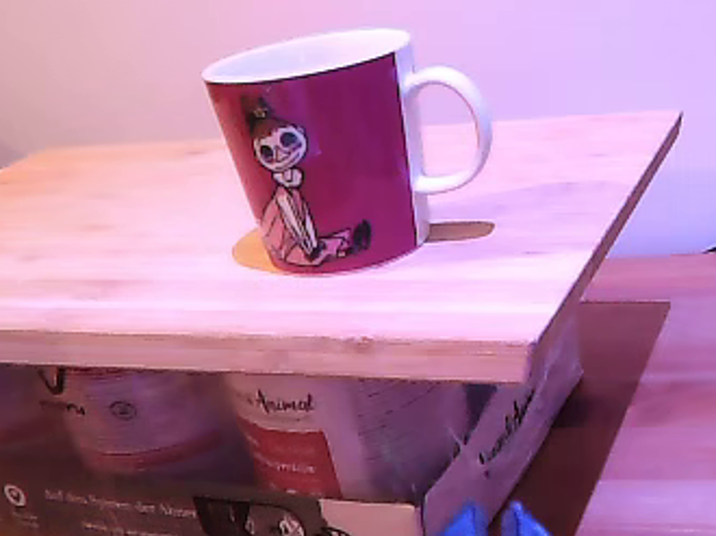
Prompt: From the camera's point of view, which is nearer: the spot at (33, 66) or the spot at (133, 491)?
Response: the spot at (133, 491)

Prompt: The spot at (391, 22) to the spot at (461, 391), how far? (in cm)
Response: approximately 36.3 centimetres

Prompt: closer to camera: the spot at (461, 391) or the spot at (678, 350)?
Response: the spot at (461, 391)

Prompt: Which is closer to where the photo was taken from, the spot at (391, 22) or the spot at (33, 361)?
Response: the spot at (33, 361)

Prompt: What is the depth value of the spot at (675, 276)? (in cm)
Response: approximately 66.8 centimetres

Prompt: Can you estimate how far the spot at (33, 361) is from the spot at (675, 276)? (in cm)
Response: approximately 43.1 centimetres

